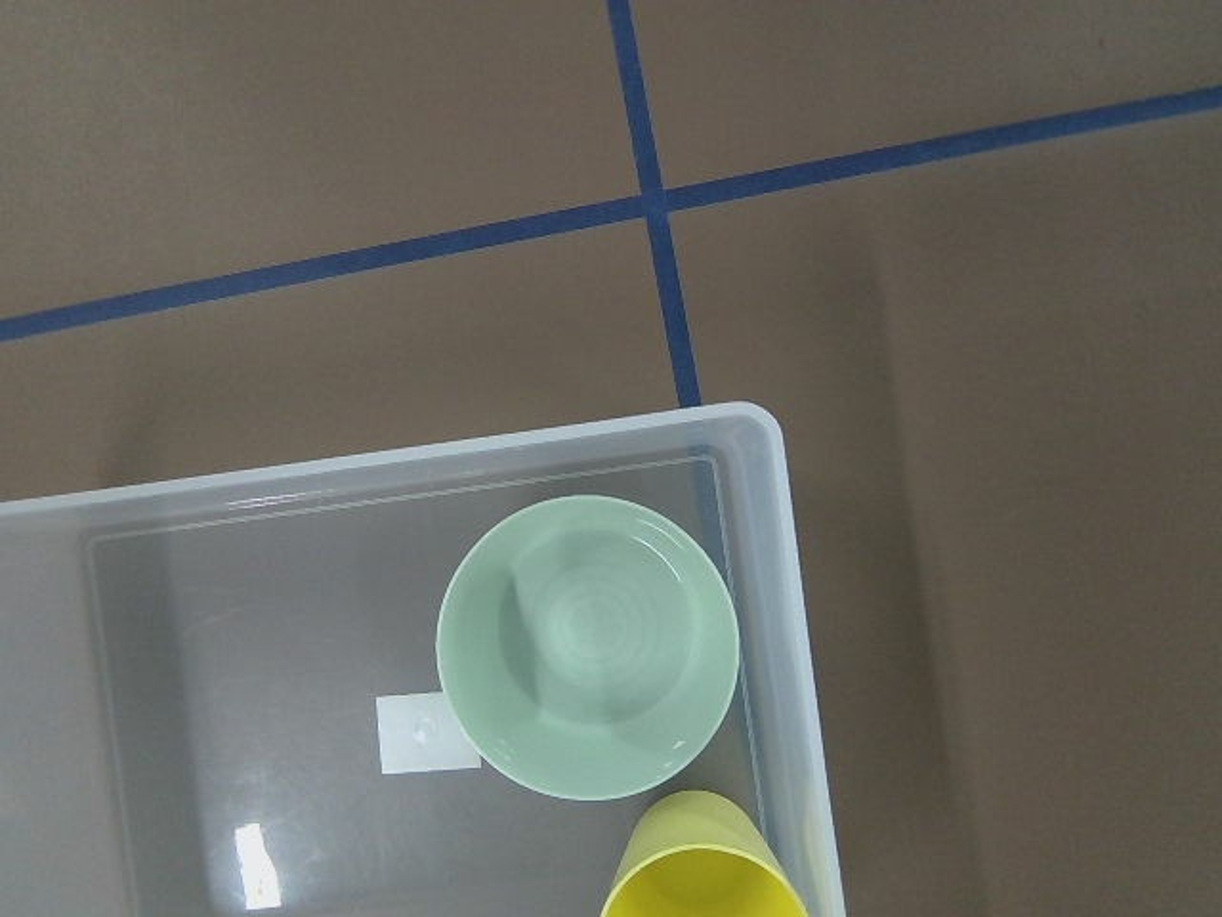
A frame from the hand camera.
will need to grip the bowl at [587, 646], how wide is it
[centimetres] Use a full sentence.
The real width of the bowl at [587, 646] is roughly 12.7 cm.
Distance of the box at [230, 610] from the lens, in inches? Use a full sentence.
The box at [230, 610] appears at a camera distance of 15.8 in.
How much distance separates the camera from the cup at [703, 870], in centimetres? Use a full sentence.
The camera sees the cup at [703, 870] at a depth of 37.1 cm.
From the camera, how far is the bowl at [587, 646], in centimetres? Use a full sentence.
Along the camera's viewing axis, the bowl at [587, 646] is 38.8 cm out.
